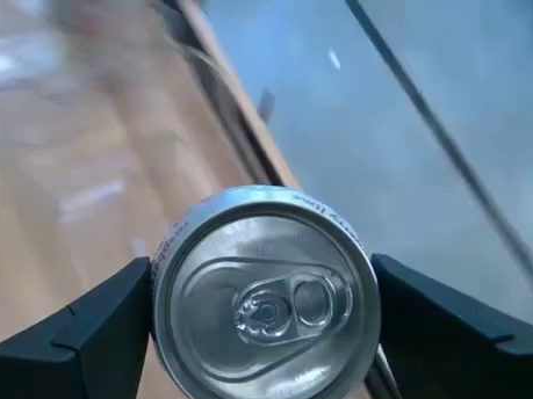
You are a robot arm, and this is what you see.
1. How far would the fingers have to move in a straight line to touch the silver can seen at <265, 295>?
Something like 20 mm.
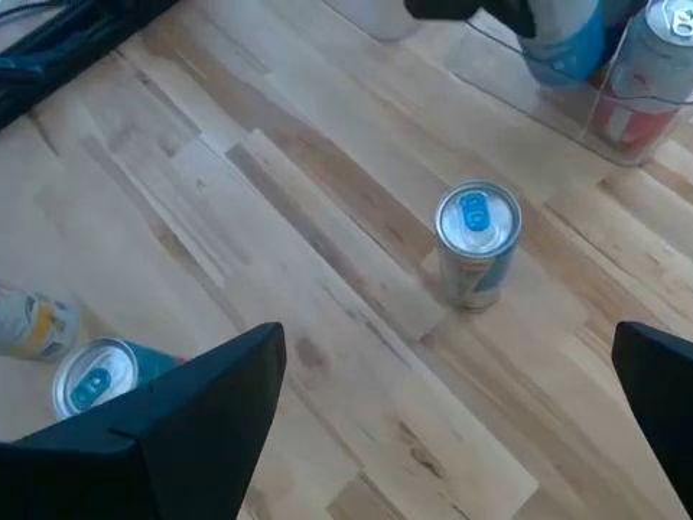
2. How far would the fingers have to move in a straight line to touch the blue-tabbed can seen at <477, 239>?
Something like 176 mm.
